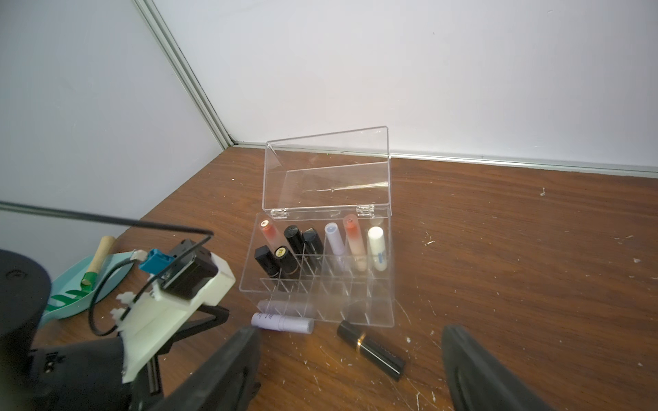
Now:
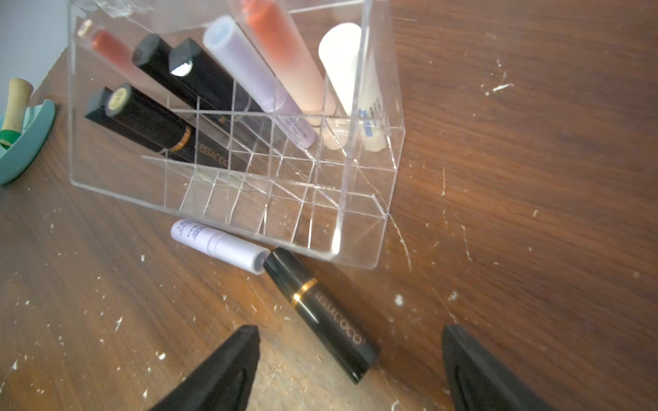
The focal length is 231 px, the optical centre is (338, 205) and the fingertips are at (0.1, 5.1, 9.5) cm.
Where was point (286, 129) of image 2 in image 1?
[341, 262]
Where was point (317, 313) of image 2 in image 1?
[371, 348]
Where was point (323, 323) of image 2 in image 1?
[375, 353]
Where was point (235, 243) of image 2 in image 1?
[298, 319]
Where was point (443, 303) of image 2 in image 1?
[428, 337]
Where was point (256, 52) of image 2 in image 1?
[341, 235]
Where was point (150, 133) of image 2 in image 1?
[287, 265]
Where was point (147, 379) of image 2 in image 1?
out of view
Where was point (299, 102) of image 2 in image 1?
[352, 251]
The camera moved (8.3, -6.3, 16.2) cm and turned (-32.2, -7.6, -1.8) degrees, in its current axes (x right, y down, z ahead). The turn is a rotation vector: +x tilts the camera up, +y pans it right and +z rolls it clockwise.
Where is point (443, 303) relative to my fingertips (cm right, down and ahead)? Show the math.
Match in image 1: (428, 337)
Lens distortion: small, but non-square pixels can throw off triangulation
Depth ≈ 12.5 cm
Right of the camera ≈ 5.6 cm
Down from the camera ≈ 5.0 cm
Offset = (right, down, depth) - fingertips = (5.6, 5.0, 12.5) - (0.1, 5.1, 9.5) = (5.5, -0.1, 3.0) cm
Between the fingers? no
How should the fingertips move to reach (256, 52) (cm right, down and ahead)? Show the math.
Match in image 1: (341, 235)
Lens distortion: small
Without the rotation = (341, 235) rotated by (32.2, 7.6, 1.8) degrees = (376, 98)
Parallax in x = 376 - 256 = 120 px
Pixels from centre = 376 - 338 = 38 px
Depth = (focal length · move right - pixels from centre · move ahead) / parallax = (231 · 8.3 - 38 · 16.2) / 120 = (1917.3 - 615.6) / 120 = 1301.7 / 120 = 10.8 cm
Right of the camera ≈ -3.9 cm
Down from the camera ≈ -6.7 cm
Offset = (right, down, depth) - fingertips = (-3.9, -6.7, 10.8) - (0.1, 5.1, 9.5) = (-4.0, -11.8, 1.3) cm
Between the fingers? no
